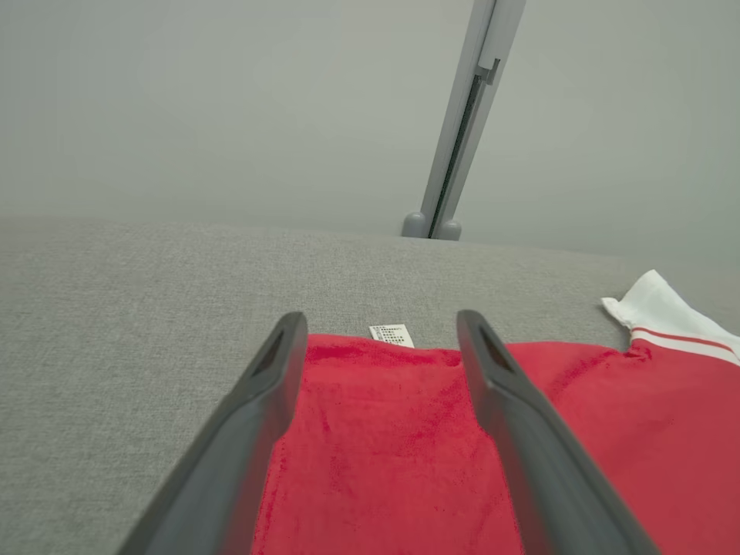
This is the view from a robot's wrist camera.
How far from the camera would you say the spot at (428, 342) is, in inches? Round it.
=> 10 in, roughly.
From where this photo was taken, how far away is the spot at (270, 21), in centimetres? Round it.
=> The spot at (270, 21) sits about 52 cm away.
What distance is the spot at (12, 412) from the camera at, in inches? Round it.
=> 7 in from the camera.
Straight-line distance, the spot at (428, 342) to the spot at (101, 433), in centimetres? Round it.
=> Approximately 19 cm.
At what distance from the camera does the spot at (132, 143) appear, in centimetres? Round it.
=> Approximately 61 cm.
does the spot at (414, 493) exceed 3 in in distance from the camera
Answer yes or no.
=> Yes.
